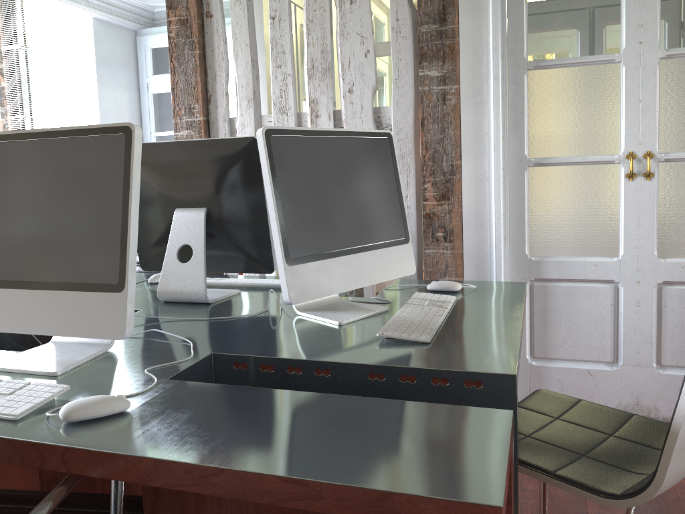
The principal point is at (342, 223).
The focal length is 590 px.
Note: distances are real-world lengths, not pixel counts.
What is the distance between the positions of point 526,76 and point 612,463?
1.71m

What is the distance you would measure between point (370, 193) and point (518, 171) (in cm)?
121

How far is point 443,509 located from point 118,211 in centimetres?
80

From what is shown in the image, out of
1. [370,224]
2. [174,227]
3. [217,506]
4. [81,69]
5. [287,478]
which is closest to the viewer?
[287,478]

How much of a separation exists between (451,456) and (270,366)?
54 centimetres

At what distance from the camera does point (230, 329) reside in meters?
1.44

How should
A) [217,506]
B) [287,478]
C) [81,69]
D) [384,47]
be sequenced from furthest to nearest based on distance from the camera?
1. [81,69]
2. [384,47]
3. [217,506]
4. [287,478]

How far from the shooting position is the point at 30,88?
352cm

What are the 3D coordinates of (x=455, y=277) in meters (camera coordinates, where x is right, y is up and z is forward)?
(0.51, -0.24, 2.67)

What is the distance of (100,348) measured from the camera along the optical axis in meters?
1.30

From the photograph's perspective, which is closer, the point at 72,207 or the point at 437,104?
the point at 72,207

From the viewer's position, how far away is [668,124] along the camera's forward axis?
239cm

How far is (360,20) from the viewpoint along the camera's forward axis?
2733 mm

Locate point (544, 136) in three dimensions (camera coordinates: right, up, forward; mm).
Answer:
(867, 377, 2547)

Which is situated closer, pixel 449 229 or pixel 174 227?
pixel 174 227

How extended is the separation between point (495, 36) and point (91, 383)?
2080 millimetres

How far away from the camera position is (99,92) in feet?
20.5

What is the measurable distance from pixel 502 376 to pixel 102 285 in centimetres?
77

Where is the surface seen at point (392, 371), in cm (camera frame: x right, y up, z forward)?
(10, -28, 114)

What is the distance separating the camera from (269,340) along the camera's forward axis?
52.7 inches

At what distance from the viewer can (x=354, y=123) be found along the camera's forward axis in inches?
110

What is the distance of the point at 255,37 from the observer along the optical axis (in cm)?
292

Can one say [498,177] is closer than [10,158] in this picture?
No
